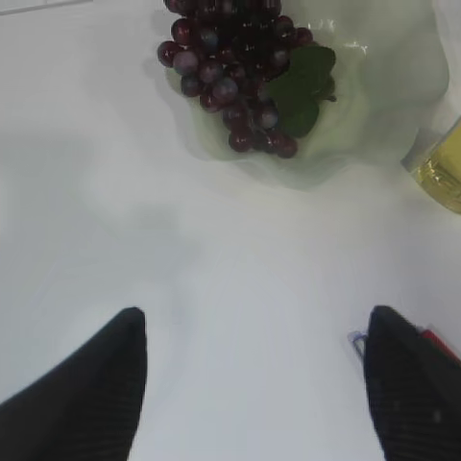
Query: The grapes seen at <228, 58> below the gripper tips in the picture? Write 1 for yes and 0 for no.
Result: 0
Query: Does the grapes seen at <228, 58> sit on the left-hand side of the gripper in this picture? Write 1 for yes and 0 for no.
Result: 1
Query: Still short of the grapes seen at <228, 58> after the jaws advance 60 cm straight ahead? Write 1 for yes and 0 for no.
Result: 0
